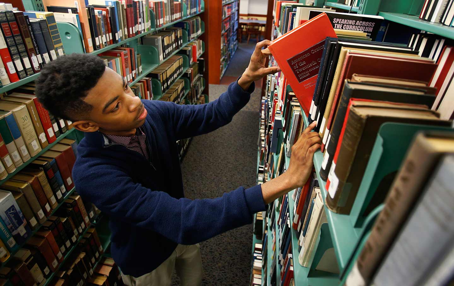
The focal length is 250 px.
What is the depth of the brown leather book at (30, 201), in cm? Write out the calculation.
Endpoints: (3, 183), (45, 220)
Physical size ≈ 28.8 cm
Size in the image = √((45 - 3)² + (220 - 183)²) = 56 px
Depth = focal length × physical size / size in the image = 250 × 28.8 / 56 = 128.6 cm
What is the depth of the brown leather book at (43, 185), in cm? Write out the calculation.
Endpoints: (26, 170), (56, 206)
Physical size ≈ 26.5 cm
Size in the image = √((56 - 26)² + (206 - 170)²) = 47 px
Depth = focal length × physical size / size in the image = 250 × 26.5 / 47 = 141.0 cm
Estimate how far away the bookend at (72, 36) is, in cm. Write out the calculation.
Endpoints: (67, 22), (75, 53)
Physical size ≈ 19.0 cm
Size in the image = √((75 - 67)² + (53 - 22)²) = 32 px
Depth = focal length × physical size / size in the image = 250 × 19.0 / 32 = 148.4 cm
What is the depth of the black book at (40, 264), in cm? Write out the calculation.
Endpoints: (29, 245), (47, 279)
Physical size ≈ 21.3 cm
Size in the image = √((47 - 29)² + (279 - 245)²) = 38 px
Depth = focal length × physical size / size in the image = 250 × 21.3 / 38 = 140.1 cm
